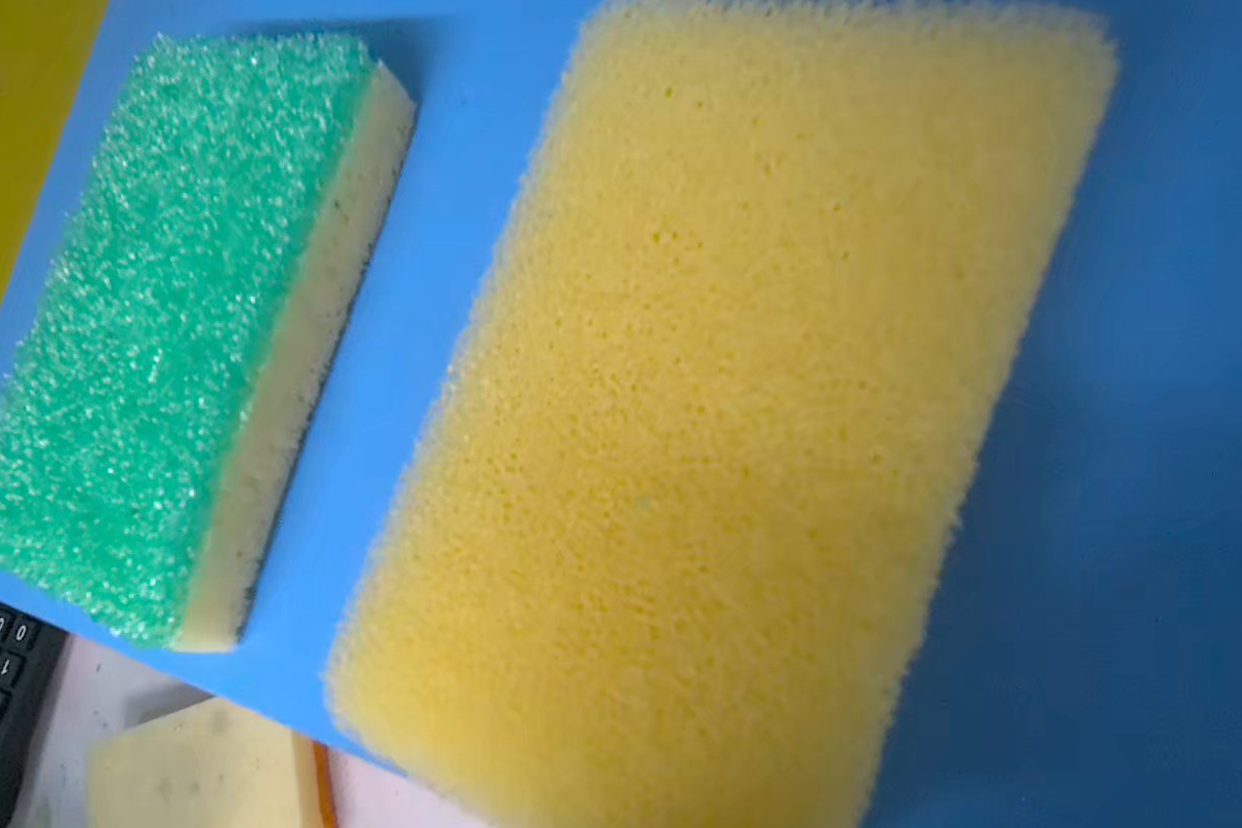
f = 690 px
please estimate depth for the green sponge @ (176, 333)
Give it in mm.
139 mm

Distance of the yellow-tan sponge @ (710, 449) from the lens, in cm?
8.8 cm

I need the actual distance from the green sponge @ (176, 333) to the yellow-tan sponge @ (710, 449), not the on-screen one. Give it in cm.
11.0 cm

